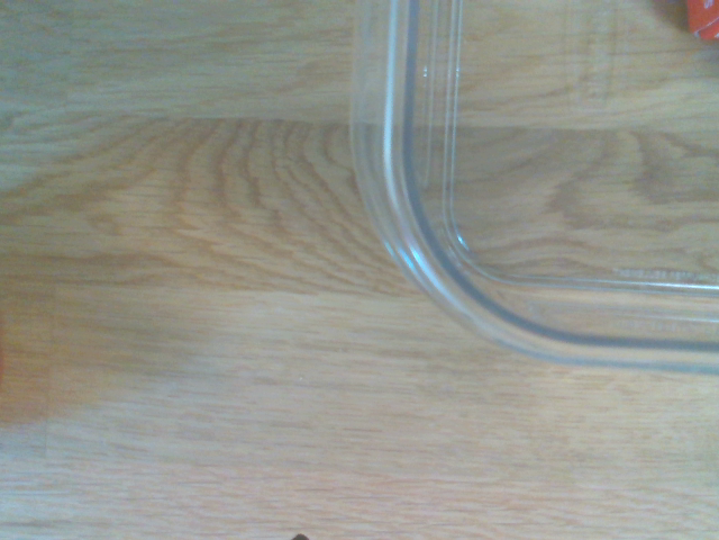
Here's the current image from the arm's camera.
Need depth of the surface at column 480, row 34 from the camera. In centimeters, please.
Approximately 20.2cm
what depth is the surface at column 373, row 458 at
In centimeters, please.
Approximately 19.8cm
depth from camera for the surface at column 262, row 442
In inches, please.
Approximately 7.8in
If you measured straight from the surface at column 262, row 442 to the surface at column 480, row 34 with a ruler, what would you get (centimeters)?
Approximately 13.5cm
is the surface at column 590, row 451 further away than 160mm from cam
Yes
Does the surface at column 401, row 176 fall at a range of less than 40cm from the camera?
Yes
